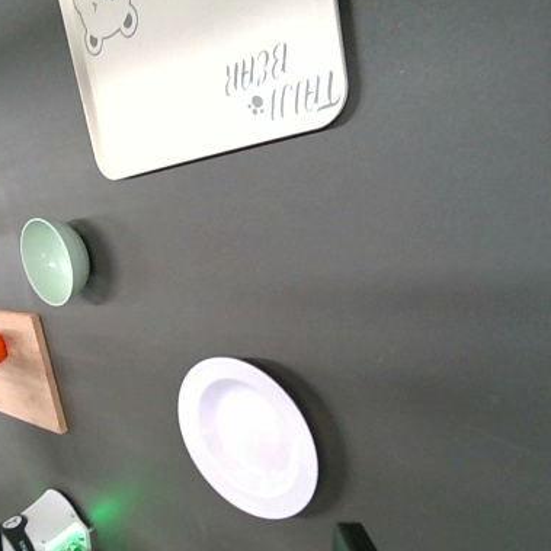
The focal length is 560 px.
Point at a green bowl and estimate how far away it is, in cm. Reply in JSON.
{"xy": [55, 262], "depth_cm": 87.0}
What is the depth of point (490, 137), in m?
0.439
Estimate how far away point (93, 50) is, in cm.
70.3
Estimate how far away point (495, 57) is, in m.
0.420
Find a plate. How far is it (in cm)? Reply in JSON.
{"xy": [246, 435], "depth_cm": 73.1}
